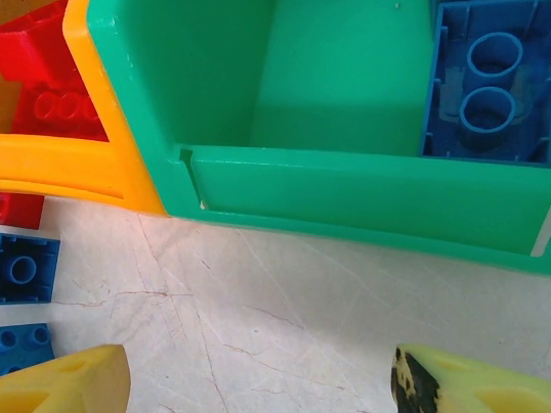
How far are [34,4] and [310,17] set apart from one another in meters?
0.14

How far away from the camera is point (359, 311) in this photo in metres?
0.14

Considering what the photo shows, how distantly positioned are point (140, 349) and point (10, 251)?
0.08m

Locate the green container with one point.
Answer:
[361,187]

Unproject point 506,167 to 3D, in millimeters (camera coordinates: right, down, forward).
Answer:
(50, -8, 89)

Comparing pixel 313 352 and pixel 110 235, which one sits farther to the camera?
pixel 110 235

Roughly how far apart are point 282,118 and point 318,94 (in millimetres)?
16

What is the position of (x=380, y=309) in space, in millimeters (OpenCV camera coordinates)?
(35, 34, 136)

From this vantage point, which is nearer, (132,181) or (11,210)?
(132,181)

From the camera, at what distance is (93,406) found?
73 millimetres

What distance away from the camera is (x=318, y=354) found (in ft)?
0.46

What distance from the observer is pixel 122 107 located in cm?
10.8

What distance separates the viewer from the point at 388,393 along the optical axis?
0.426 ft

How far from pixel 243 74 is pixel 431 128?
0.07 meters

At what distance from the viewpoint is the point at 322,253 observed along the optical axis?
0.480 ft

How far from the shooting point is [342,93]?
0.15m

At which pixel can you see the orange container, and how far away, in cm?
[43, 162], 14.8 cm

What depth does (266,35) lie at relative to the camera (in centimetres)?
16.3

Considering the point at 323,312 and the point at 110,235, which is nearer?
the point at 323,312
